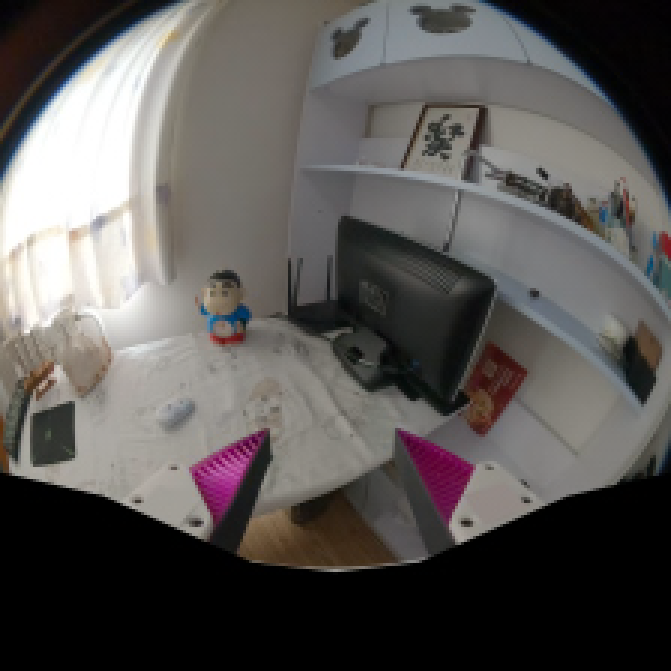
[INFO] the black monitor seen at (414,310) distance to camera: 21.8 inches
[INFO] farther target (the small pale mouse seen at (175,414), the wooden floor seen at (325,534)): the wooden floor
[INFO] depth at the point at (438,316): 20.0 inches
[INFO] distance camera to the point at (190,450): 17.5 inches
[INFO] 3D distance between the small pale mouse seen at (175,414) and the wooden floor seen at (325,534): 40.5 inches
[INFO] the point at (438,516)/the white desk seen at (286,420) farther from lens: the white desk seen at (286,420)
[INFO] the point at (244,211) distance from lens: 34.1 inches
